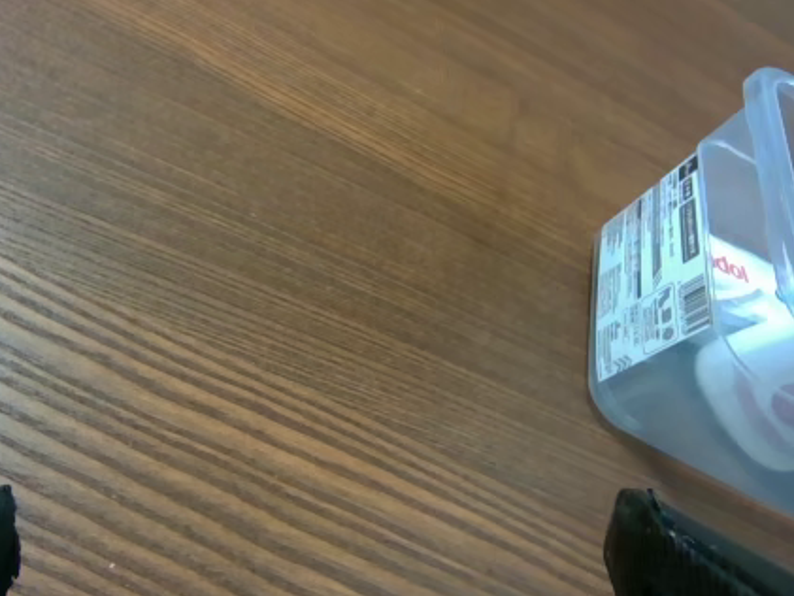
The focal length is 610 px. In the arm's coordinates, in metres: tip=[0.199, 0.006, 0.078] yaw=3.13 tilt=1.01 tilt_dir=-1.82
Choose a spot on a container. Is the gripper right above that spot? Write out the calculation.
Container: pixel (753, 366)
Spot straight below the gripper: (192, 572)
Offset right in the image ≈ 0.166 m
Offset up in the image ≈ 0.063 m
Image right, in the arm's axes = (cos(yaw), sin(yaw)) = (cos(3.13), sin(3.13)) = (-1.000, 0.012)
Image up, in the arm's axes = (-sin(yaw), cos(yaw)) = (-0.012, -1.000)
Move = offset right × image right + offset up × image up = 0.166 × (-1.000, 0.012) + 0.063 × (-0.012, -1.000) = (-0.167, -0.061) m
Target = tip + move = (0.199, 0.006) + (-0.167, -0.061) = (0.032, -0.055) m
Length of the move = √((-0.167)² + (-0.061)²) = 0.178 m
Lined up (within 0.02 m)? 0.178 ≥ 0.02, so no
